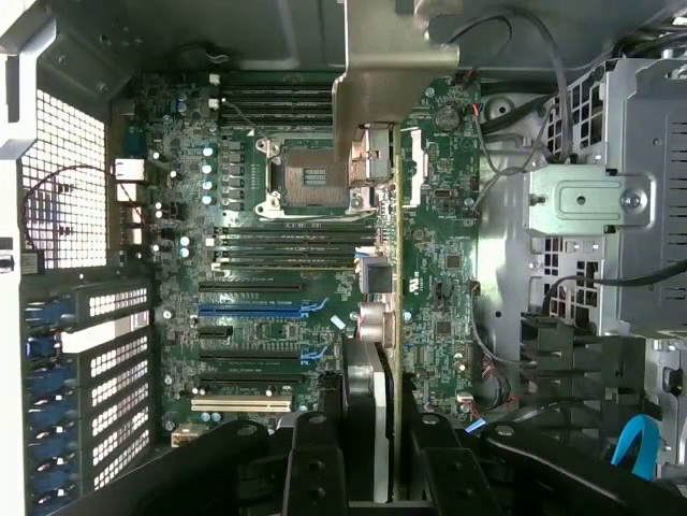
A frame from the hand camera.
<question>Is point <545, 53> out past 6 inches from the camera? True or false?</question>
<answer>True</answer>
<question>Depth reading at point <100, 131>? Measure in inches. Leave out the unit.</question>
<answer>12.8</answer>
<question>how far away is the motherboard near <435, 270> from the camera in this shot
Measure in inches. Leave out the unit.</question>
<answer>14.6</answer>
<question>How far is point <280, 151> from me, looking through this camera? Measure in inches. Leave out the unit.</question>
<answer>14.3</answer>
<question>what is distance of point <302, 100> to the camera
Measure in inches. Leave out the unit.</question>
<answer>14.3</answer>
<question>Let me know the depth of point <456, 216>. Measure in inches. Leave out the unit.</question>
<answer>14.6</answer>
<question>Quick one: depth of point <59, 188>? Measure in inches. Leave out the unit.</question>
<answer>10.9</answer>
